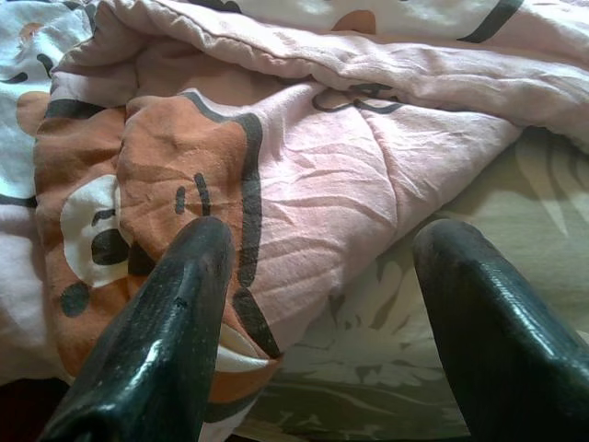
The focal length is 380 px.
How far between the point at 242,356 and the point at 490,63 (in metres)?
0.202

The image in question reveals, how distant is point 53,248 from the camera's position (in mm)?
175

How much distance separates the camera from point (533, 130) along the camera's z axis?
0.724 feet

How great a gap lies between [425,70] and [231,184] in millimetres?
127

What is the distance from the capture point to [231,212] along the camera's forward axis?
16.3 centimetres

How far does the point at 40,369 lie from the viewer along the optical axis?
179 millimetres

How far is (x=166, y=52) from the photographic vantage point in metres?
0.217

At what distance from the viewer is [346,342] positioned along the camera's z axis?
19.8 cm

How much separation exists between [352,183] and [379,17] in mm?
117

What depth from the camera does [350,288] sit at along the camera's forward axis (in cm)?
19.9

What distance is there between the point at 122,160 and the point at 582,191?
9.78 inches

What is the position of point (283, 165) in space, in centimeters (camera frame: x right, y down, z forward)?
(-0.5, -2.7, 17.8)

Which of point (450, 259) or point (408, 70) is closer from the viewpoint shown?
point (450, 259)

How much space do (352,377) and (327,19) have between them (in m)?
0.217

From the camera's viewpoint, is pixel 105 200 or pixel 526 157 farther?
pixel 526 157

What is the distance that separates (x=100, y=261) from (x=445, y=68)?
203mm

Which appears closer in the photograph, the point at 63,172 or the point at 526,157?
the point at 63,172

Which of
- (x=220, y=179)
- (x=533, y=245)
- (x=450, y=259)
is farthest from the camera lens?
(x=533, y=245)

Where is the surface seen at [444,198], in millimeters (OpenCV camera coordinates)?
(77, -11, 187)

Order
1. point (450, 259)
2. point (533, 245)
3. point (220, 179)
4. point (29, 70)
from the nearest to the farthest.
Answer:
point (450, 259) < point (220, 179) < point (533, 245) < point (29, 70)

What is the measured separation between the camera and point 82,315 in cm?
16.3

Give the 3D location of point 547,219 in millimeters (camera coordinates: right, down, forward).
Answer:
(141, -1, 202)

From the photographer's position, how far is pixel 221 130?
0.178m
